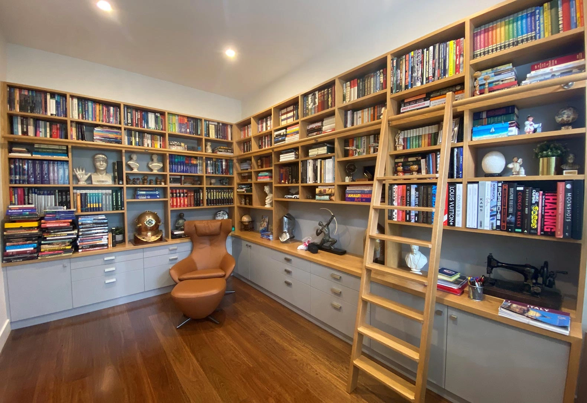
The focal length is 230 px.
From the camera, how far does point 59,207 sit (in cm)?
267

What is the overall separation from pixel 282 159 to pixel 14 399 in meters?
3.10

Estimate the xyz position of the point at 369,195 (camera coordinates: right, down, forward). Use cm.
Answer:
(74, -6, 219)

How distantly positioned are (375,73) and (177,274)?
3146mm

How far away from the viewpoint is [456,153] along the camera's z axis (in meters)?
1.64

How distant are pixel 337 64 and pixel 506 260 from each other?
248cm

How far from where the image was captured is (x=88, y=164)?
3088 millimetres

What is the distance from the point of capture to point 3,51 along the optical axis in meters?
2.44

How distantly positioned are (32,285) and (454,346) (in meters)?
4.02

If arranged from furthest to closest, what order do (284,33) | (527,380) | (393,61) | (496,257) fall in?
(284,33), (393,61), (496,257), (527,380)

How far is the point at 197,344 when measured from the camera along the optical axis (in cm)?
219

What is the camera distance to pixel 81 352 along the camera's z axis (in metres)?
2.09

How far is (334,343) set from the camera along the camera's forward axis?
220 centimetres

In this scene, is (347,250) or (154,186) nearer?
(347,250)

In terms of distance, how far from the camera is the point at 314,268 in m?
2.45

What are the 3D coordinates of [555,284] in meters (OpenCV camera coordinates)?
(1.70, 0.54, 1.47)

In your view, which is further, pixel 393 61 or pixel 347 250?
pixel 347 250

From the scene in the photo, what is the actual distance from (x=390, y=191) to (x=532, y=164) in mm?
900

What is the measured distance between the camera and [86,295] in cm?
273

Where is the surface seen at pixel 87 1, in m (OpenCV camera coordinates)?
(-1.79, -1.74, 1.97)

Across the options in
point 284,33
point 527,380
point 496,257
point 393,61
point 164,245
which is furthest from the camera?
point 164,245

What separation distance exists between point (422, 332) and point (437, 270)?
39cm
